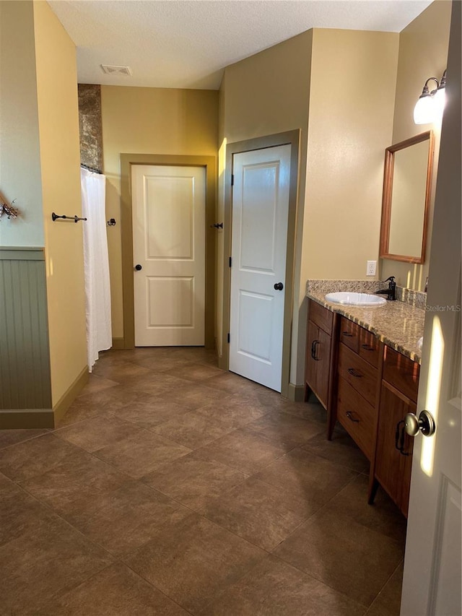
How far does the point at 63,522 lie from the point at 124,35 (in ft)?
10.4

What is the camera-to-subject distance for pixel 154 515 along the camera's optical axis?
2.01 metres

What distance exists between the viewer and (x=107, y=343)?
450cm

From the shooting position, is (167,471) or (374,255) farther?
(374,255)

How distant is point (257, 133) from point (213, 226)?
4.54 feet

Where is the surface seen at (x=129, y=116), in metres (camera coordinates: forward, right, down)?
(4.38, -1.02, -1.93)

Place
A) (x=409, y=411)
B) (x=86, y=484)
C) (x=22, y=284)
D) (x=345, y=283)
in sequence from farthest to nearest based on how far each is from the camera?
(x=345, y=283), (x=22, y=284), (x=86, y=484), (x=409, y=411)

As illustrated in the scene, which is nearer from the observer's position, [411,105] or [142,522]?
[142,522]

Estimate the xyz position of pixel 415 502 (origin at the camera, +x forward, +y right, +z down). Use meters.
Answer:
(1.12, 0.48, 0.50)

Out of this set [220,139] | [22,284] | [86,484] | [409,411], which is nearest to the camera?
[409,411]

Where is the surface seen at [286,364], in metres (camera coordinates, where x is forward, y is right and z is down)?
(3.42, 0.43, 0.44)

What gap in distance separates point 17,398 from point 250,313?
187 centimetres

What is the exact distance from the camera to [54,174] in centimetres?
284

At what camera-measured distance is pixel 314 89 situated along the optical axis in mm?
3031

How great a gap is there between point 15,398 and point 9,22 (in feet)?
7.38

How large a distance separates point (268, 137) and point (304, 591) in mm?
2905

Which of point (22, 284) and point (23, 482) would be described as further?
point (22, 284)

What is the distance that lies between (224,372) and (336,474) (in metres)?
1.80

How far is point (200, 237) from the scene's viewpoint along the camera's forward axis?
187 inches

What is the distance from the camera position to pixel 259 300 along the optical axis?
3.61 metres

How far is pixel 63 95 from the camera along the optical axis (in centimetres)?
305

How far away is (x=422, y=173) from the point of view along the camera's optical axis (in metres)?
2.68

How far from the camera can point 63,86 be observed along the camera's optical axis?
9.96 feet
